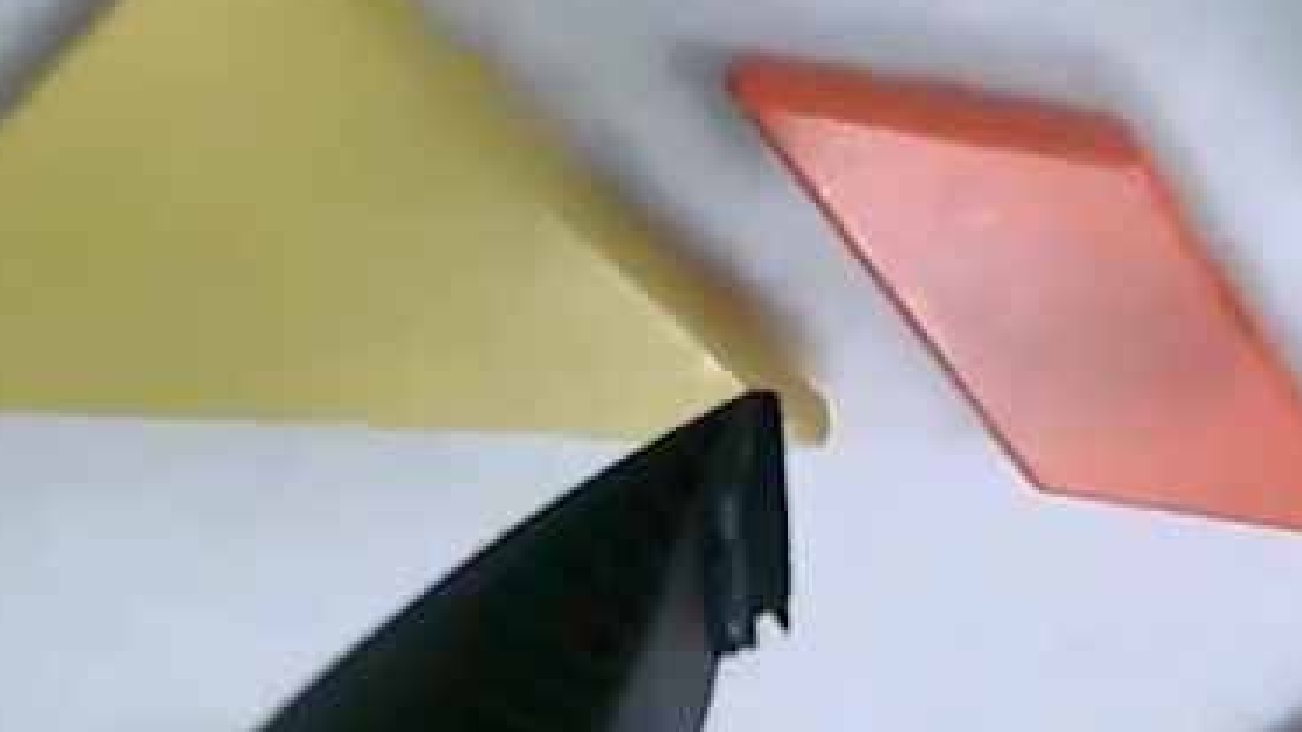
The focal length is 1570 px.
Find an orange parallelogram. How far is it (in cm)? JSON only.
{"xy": [1058, 292], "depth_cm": 15.6}
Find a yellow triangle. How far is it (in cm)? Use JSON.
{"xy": [274, 239], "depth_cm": 14.4}
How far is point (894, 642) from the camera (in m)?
0.186
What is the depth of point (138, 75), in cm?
13.4
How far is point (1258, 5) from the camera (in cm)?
14.8
